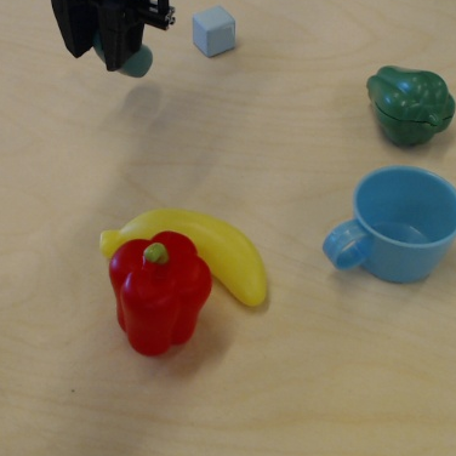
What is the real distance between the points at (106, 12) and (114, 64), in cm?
3.8
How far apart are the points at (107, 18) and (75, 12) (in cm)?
3.3
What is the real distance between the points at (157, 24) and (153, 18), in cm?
0.4
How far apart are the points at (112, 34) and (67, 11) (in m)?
0.033
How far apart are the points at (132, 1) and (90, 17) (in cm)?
5.0
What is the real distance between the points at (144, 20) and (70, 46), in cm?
6.2
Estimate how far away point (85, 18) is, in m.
0.453
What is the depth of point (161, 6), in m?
0.405
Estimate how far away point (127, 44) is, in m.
0.450
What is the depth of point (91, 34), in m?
0.466
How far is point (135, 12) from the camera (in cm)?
41.6
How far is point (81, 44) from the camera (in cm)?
46.1
